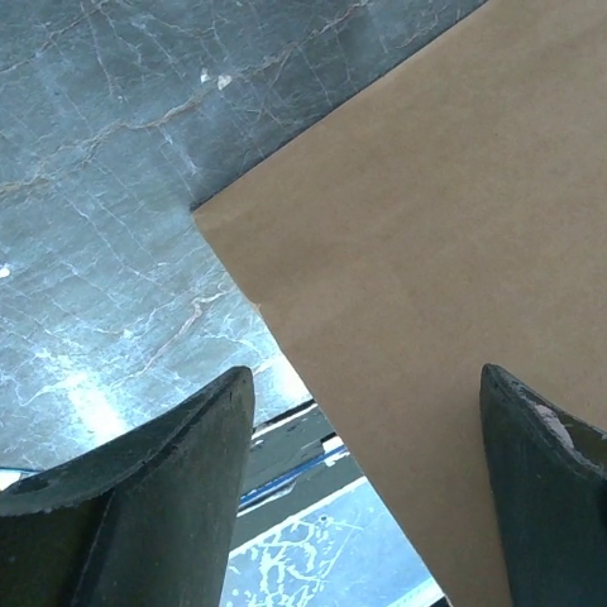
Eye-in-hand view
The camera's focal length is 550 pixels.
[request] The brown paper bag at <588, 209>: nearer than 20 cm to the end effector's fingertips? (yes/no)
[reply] Yes
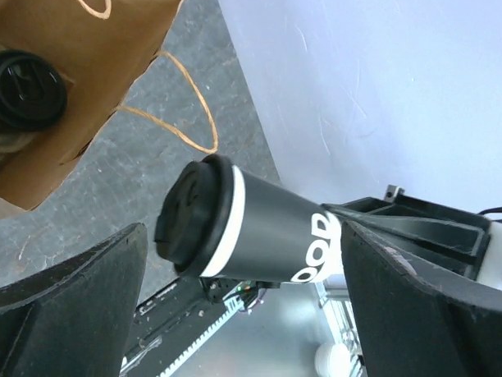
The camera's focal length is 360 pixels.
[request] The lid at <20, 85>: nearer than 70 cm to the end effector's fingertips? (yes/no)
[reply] Yes
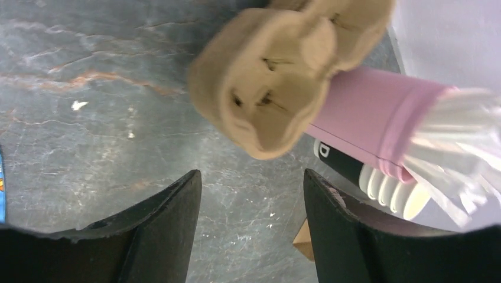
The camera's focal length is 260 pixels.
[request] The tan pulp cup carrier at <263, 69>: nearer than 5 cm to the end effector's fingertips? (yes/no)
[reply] No
